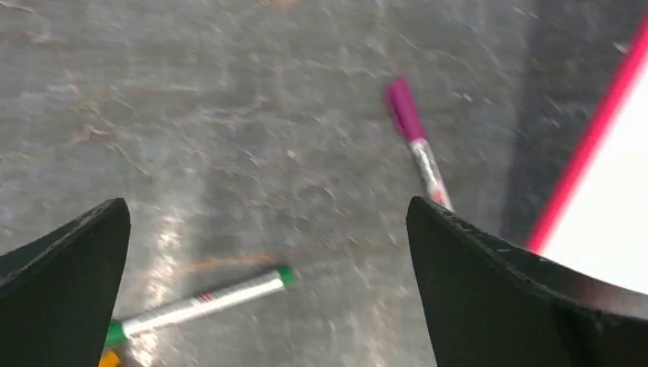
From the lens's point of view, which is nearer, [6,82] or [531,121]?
[6,82]

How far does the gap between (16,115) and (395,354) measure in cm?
27.0

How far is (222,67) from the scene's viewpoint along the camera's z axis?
0.972ft

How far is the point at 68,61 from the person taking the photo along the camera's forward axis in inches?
11.02

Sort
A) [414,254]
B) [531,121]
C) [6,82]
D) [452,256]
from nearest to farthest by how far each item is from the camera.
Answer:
[452,256]
[414,254]
[6,82]
[531,121]

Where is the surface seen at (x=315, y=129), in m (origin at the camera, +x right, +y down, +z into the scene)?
(-0.006, -0.034, 0.303)

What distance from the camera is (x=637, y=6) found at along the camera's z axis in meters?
0.349

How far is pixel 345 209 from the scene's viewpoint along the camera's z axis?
0.987ft

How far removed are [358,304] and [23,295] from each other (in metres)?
0.232

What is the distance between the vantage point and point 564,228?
250mm

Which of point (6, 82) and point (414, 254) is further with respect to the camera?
point (6, 82)

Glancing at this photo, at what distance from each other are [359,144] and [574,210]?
122 millimetres

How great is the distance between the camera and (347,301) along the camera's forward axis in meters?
0.296

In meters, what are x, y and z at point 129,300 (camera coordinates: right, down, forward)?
(-0.114, 0.068, 0.275)

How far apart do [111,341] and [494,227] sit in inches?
9.41

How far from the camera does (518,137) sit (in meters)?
0.325

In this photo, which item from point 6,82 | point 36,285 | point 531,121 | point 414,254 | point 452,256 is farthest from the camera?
point 531,121

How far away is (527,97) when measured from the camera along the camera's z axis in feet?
1.079

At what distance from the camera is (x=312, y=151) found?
0.987 feet

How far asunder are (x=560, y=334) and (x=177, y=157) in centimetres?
24.8

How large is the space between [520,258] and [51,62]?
28.5cm

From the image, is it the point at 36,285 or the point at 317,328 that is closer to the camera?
the point at 36,285

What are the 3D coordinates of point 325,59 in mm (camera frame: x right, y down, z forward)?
(0, -80, 308)
